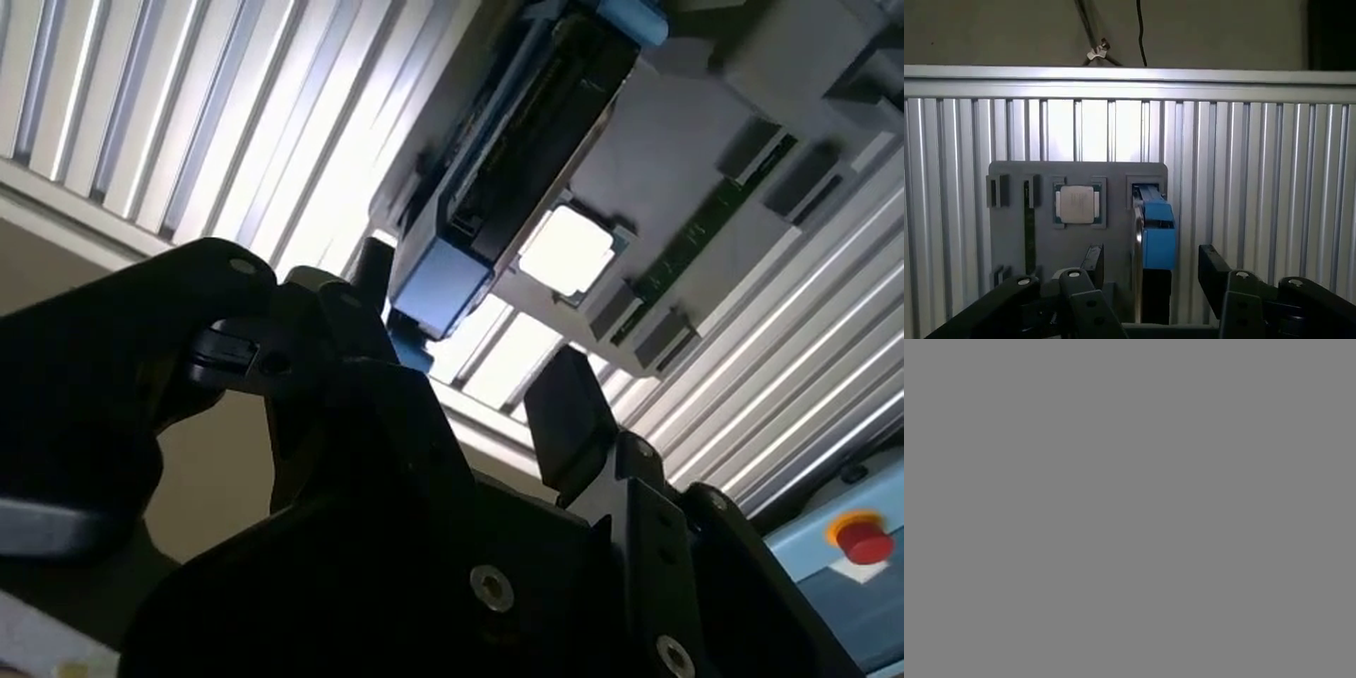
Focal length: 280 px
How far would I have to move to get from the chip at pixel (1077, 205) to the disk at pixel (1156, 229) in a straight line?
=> Approx. 15.6 cm.
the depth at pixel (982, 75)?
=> Approx. 31.4 cm.
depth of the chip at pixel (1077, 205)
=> Approx. 31.1 cm.
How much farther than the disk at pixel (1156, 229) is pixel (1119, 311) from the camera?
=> Approx. 16.3 cm.
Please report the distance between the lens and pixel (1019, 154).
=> Approx. 32.4 cm.
